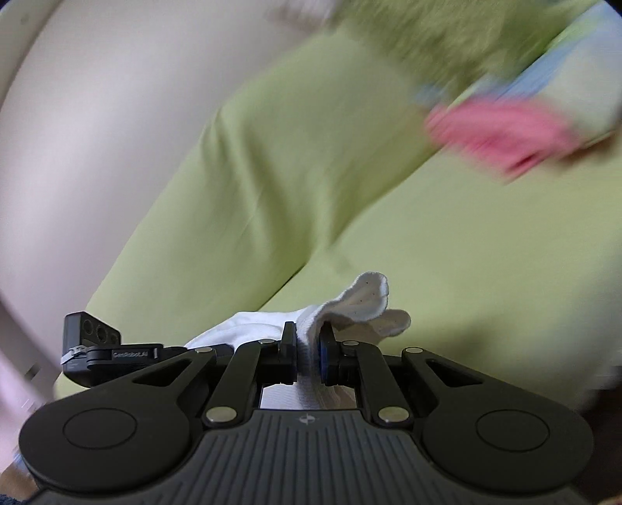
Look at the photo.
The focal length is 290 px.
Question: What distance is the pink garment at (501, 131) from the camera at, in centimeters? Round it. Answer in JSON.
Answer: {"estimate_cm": 34}

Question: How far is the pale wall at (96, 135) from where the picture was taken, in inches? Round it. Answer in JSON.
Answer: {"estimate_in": 33}

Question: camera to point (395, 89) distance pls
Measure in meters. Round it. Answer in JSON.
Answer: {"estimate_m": 0.57}

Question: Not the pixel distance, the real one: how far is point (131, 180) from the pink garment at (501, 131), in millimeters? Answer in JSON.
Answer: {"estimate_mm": 1141}

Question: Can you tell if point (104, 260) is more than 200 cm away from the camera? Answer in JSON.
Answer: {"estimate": false}

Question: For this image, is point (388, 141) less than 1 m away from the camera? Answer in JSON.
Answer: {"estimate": true}

